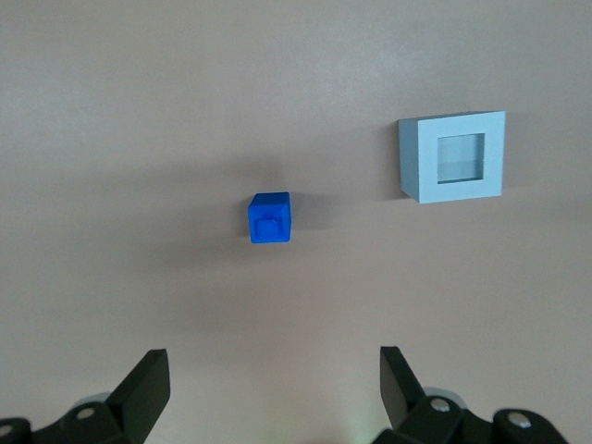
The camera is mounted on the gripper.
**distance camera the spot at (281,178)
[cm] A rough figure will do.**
47 centimeters

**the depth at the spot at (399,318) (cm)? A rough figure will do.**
52 centimeters

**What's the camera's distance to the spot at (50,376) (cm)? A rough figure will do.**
56 centimeters

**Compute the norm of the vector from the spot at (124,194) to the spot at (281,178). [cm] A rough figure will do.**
21 centimeters

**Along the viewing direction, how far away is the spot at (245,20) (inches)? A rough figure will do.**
16 inches

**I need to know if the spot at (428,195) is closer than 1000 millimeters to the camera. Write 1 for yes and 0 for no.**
1

